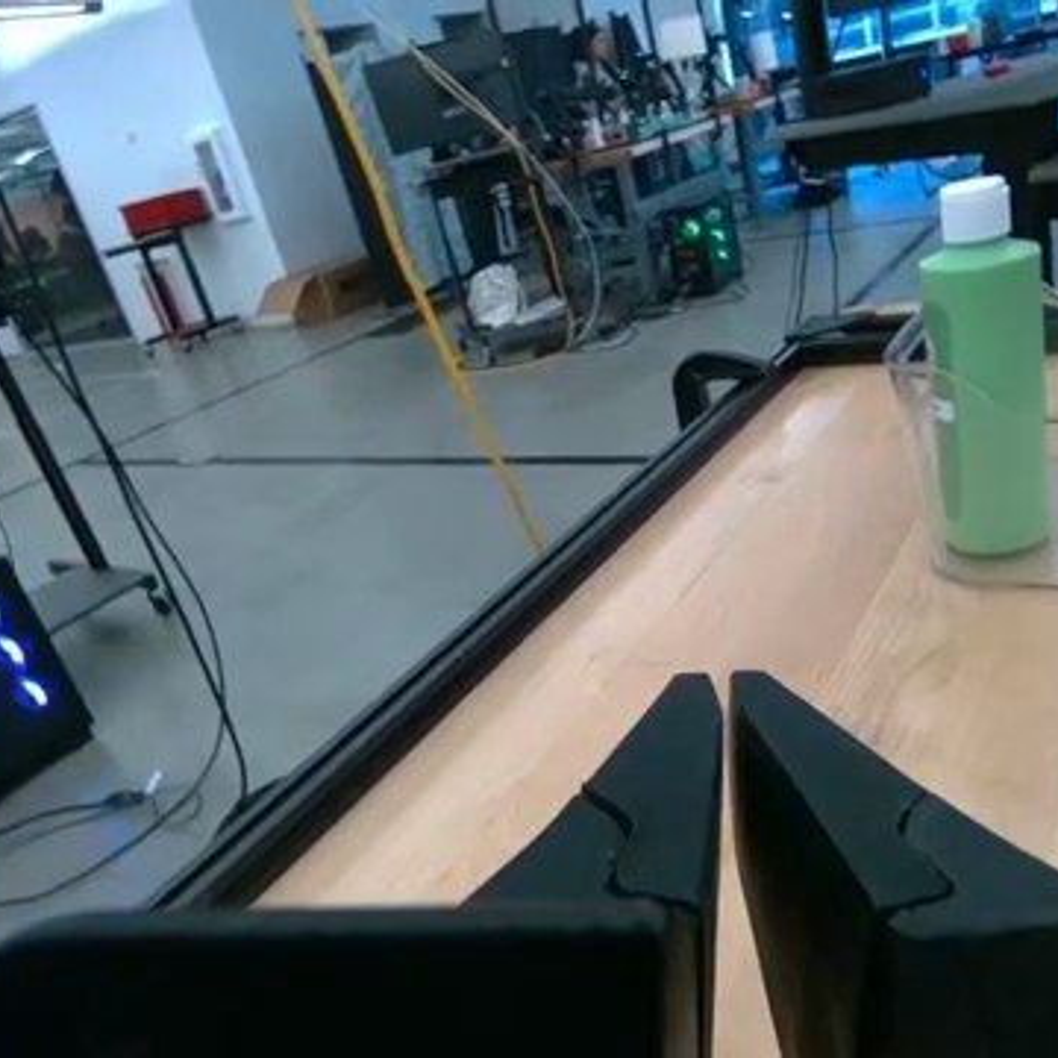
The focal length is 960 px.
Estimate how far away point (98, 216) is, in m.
6.095
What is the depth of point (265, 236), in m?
6.149
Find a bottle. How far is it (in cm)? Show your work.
Position in the image: (980, 277)
Endpoints: (976, 177), (995, 553)
Size in pixels = √((995 - 976)² + (553 - 177)²) = 376 px
Physical size ≈ 16.7 cm
Depth = focal length × physical size / size in pixels = 960 × 16.7 / 376 = 42.6 cm
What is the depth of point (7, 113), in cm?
581.8
